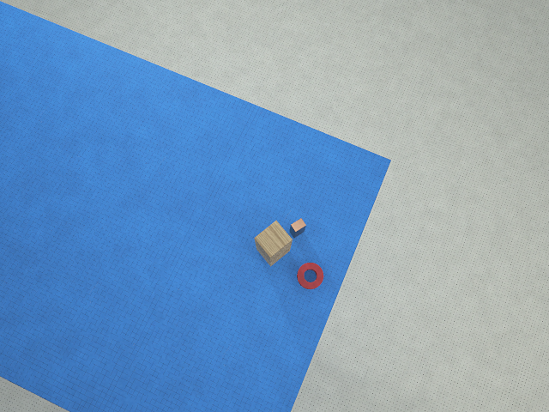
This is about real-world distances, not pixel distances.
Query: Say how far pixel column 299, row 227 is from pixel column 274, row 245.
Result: approx. 109mm
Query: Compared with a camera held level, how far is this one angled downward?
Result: approx. 75°
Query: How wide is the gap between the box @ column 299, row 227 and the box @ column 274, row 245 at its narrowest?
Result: approx. 28mm
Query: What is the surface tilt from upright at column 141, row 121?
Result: approx. 90°
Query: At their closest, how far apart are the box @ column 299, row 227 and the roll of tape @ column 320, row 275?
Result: approx. 70mm
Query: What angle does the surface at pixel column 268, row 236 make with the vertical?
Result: approx. 90°
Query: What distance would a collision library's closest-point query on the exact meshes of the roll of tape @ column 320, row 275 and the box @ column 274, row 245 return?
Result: approx. 48mm
